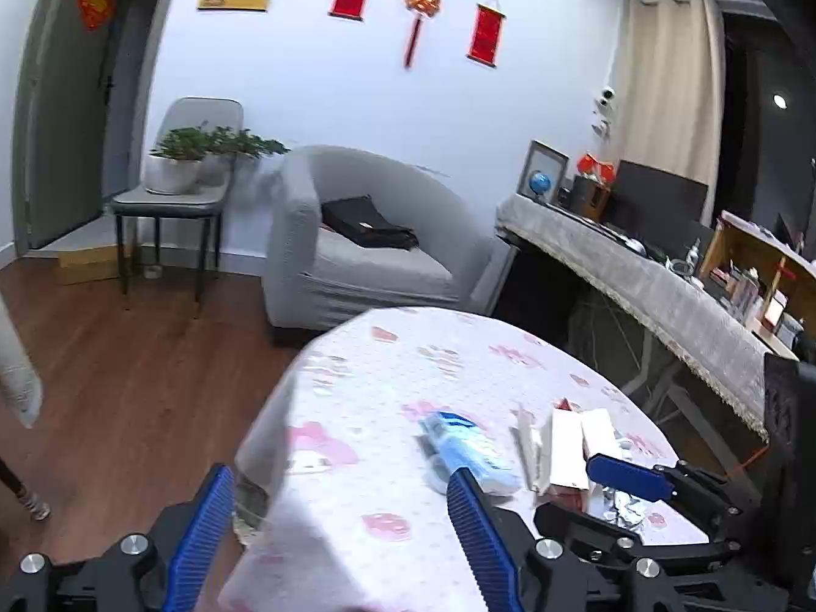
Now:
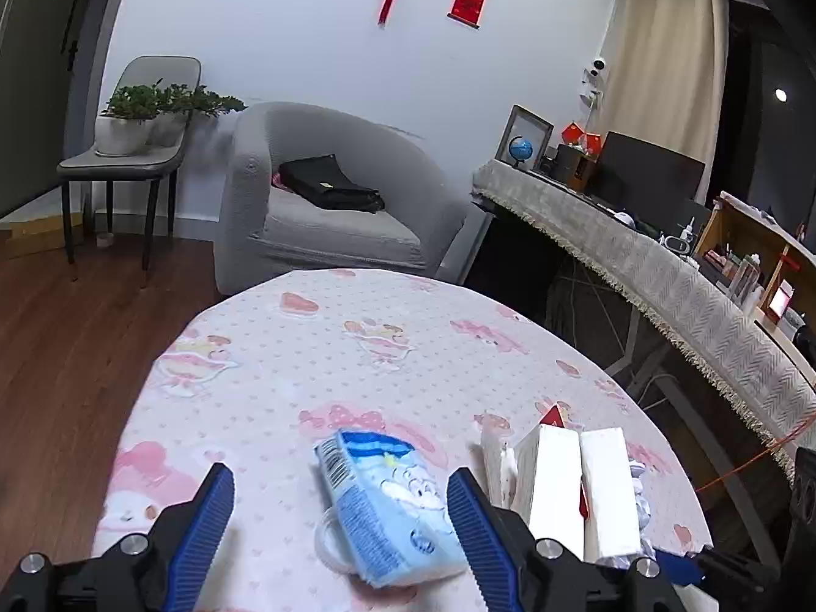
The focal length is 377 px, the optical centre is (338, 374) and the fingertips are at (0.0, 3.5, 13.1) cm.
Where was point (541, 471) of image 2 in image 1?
[555, 440]
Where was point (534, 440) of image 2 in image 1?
[549, 419]
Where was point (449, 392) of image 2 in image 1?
[492, 395]
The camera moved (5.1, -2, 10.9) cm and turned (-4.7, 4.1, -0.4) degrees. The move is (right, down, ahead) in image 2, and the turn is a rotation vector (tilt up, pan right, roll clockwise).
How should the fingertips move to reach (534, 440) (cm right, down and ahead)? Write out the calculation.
Same point in image 1: (549, 419)
Lens distortion: large, but it has little effect on this depth
Corrected for the turn = (549, 419) rotated by (4.7, -4.1, 0.4) degrees = (513, 388)
Disparity in y = 388 − 440 = -52 px
Pixels from centre = 388 − 374 = 14 px
Depth = (focal length × move down − pixels from centre × move ahead) / disparity = (377 × (-2) − 14 × 10.9) / (-52) = (-754 − 152.6) / (-52) = -906.6 / (-52) = 17.4 cm
Right of the camera ≈ 10.1 cm
Down from the camera ≈ 3.4 cm
From the fingertips = (right, down, depth) − fingertips = (10.1, 3.4, 17.4) − (0.0, 3.5, 13.1) = (10.1, -0.1, 4.3) cm
Between the fingers? no
